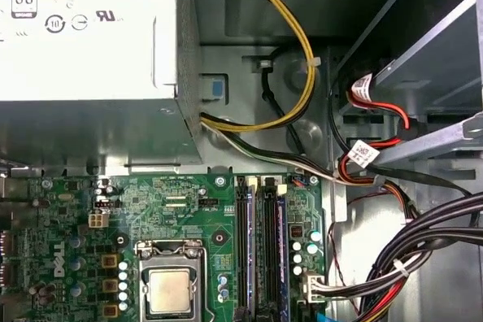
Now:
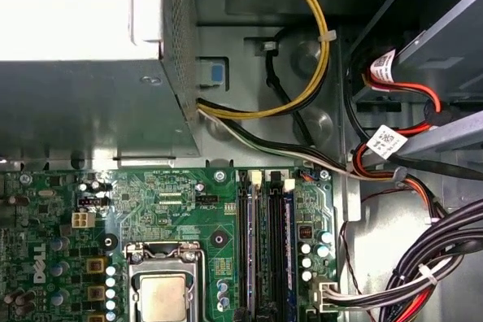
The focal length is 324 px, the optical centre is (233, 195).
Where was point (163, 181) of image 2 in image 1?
[170, 186]
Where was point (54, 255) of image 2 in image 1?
[72, 252]
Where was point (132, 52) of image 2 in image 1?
[154, 93]
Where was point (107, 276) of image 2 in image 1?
[120, 271]
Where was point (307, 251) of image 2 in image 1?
[298, 248]
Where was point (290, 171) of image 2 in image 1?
[283, 177]
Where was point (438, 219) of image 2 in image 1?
[412, 219]
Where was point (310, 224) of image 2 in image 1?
[301, 224]
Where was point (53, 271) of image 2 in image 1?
[71, 266]
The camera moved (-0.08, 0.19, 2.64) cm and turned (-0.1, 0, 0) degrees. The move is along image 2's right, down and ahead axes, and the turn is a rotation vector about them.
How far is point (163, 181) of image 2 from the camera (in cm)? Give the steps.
Match in image 1: (170, 186)
Lens distortion: small
Corrected for the turn = (170, 186) rotated by (0.1, 0, 0) degrees = (170, 185)
Shift in x = 170 - 163 = 7 px, too small to triangulate
Depth by eye ≈ 22.3 cm
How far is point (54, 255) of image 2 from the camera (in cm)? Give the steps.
Match in image 1: (72, 252)
Lens distortion: small
Corrected for the turn = (72, 252) rotated by (0.1, 0, 0) degrees = (72, 251)
Shift in x = 72 - 54 = 18 px
Pixels from centre = 72 - 233 = -161 px
Depth = (focal length * move right - pixels from centre * move ahead) / shift = (324 * (-0.08) - (-161) * 2.64) / 18 = (-25.92 - (-425.04)) / 18 = 399.12 / 18 = 22.2 cm
